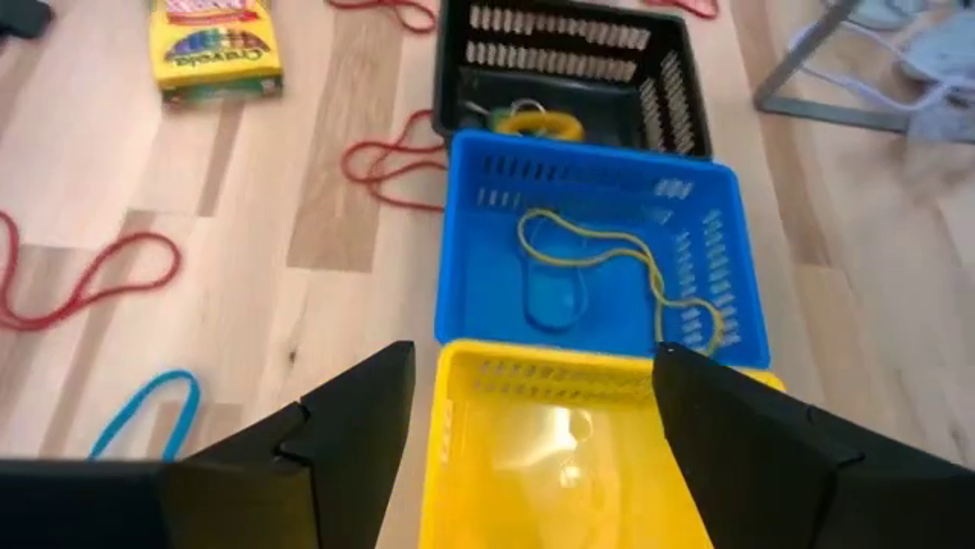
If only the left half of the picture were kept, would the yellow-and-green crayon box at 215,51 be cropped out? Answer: No
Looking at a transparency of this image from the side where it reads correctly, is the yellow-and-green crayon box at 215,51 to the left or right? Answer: Left
